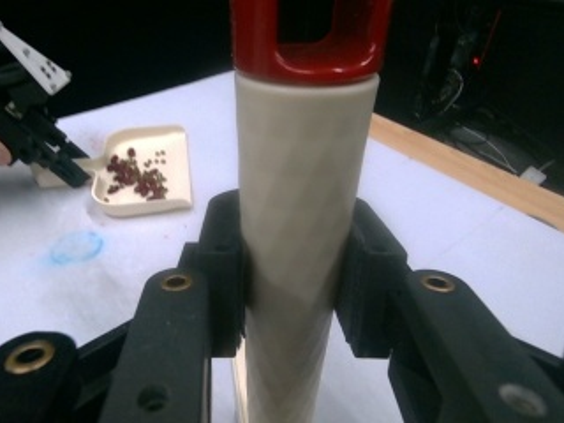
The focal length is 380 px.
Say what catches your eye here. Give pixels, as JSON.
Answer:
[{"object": "red cap", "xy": [312, 34]}]

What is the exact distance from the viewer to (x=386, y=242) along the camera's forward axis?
0.266ft

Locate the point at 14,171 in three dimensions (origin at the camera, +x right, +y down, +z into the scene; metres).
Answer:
(-0.331, -0.049, 0.448)

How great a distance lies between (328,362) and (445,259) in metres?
0.165

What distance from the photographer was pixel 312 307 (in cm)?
8.9

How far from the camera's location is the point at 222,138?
0.526 m

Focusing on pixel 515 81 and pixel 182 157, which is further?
pixel 515 81

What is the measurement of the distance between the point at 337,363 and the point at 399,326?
20.2 cm

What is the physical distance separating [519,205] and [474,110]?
66.78 inches

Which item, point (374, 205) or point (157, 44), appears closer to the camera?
point (374, 205)

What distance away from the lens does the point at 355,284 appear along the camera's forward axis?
0.081 metres

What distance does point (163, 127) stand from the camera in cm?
52.7

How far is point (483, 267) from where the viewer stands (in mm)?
358

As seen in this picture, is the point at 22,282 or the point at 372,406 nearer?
the point at 372,406

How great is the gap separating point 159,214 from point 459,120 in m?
1.877

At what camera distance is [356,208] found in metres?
0.096

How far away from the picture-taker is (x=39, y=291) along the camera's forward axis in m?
0.314

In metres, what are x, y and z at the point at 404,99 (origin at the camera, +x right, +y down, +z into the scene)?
(0.499, -0.461, 1.614)
